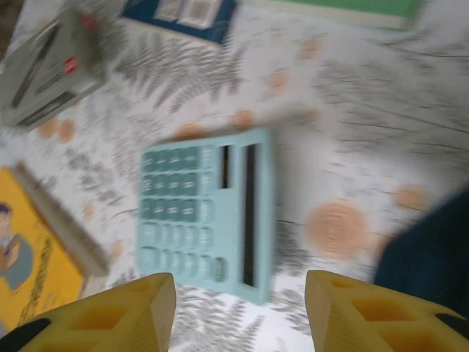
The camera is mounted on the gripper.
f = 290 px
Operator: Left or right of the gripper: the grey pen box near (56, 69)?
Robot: left
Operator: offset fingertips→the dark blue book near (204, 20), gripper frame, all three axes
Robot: 29 mm left, 91 mm up and 228 mm forward
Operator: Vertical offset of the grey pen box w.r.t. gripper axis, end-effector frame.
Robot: 47 mm up
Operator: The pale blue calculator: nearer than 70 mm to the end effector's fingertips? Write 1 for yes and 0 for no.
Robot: 0
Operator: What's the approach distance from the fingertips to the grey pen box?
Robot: 254 mm
